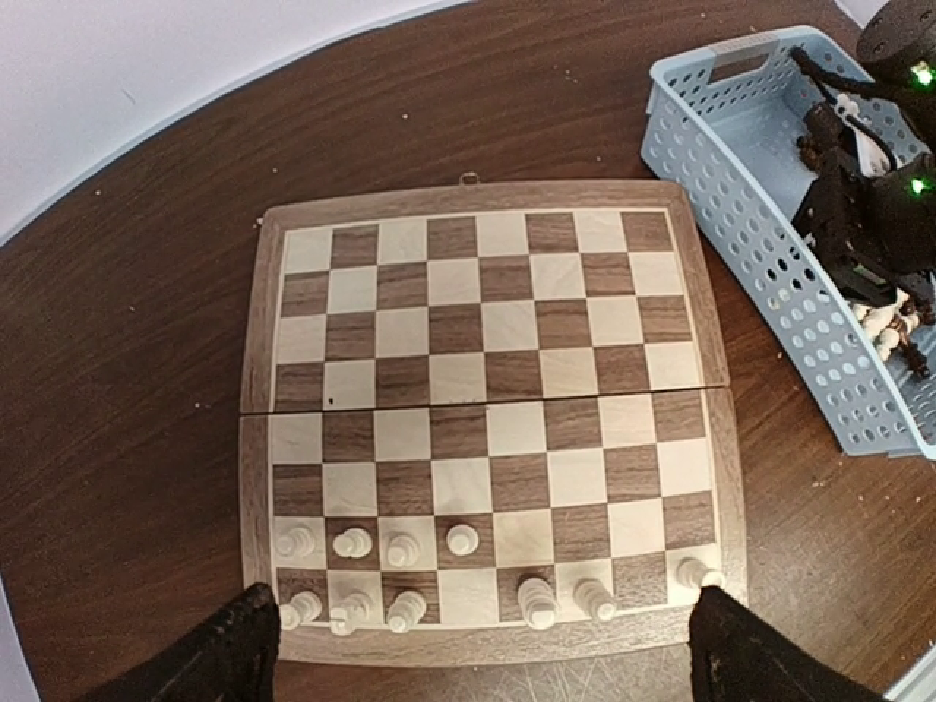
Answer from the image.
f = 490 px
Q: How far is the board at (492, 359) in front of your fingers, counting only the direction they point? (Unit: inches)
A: Estimated 7.4 in.
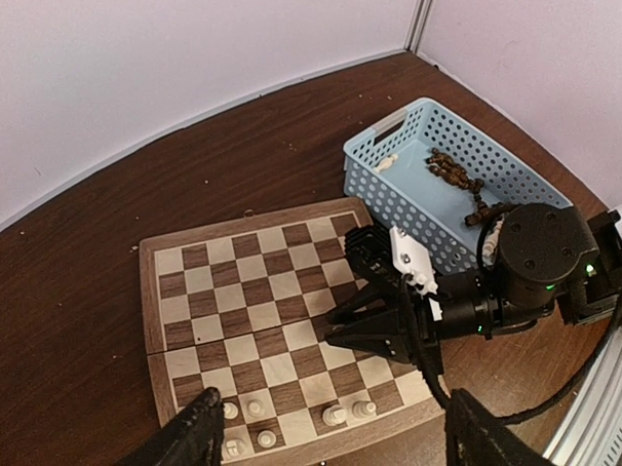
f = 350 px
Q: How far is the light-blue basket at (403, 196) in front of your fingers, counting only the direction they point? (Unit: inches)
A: Estimated 12.0 in.
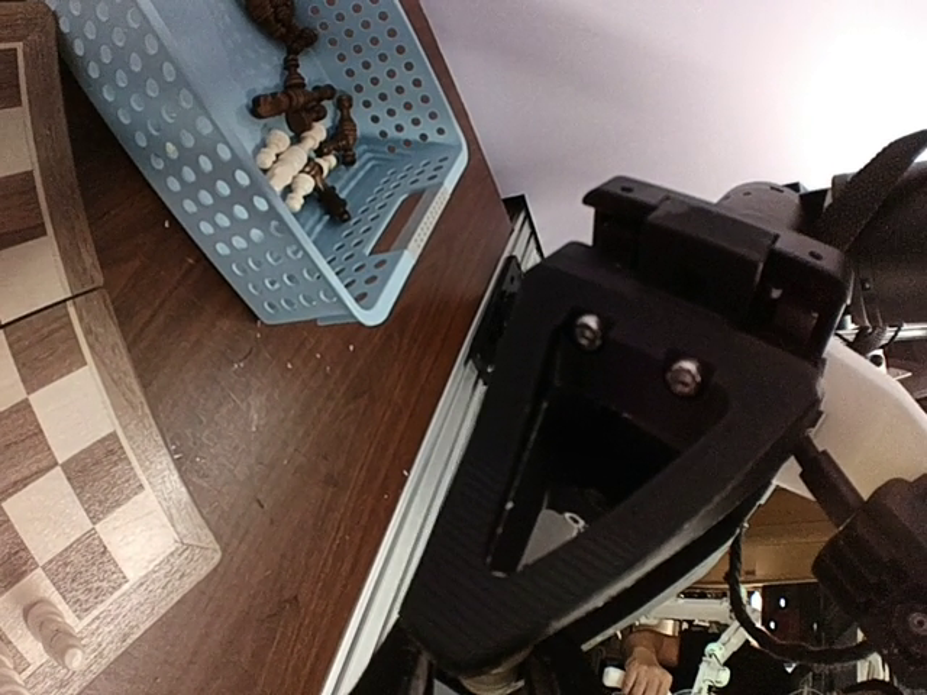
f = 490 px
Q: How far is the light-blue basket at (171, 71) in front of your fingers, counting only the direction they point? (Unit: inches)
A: Estimated 4.6 in.
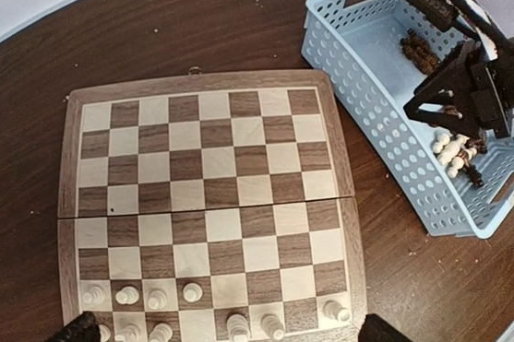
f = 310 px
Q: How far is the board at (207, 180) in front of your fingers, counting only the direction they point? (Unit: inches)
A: Estimated 7.6 in.
